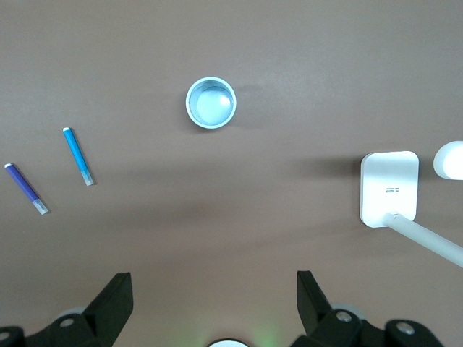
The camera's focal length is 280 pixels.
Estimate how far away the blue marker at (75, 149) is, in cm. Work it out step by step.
Physical size ≈ 13.1 cm
Edges: (65, 127), (90, 184)
Apparent size = √((90 - 65)² + (184 - 127)²) = 62 px
Distance = focal length × physical size / apparent size = 280 × 13.1 / 62 = 59.2 cm
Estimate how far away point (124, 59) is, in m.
0.572
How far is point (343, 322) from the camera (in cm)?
10.0
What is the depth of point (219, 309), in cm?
68.7
